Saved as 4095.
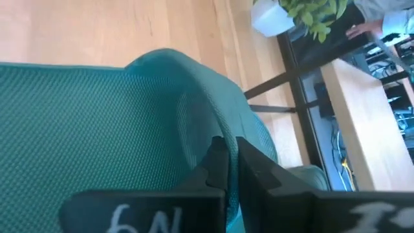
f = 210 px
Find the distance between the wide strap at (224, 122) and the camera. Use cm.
9.6 centimetres

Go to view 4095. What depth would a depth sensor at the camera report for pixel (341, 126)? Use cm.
18.6 centimetres

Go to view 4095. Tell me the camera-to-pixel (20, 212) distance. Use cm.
9.7 centimetres

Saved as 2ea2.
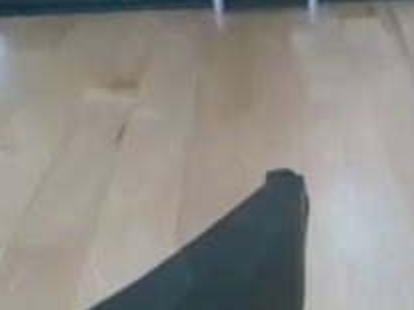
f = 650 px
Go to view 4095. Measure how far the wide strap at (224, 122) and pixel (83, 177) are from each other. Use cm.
8.1 centimetres

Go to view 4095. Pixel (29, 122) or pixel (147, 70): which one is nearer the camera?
pixel (29, 122)

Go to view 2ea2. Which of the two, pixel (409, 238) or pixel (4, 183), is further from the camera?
pixel (4, 183)

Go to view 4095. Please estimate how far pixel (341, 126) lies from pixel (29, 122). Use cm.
22.3 centimetres

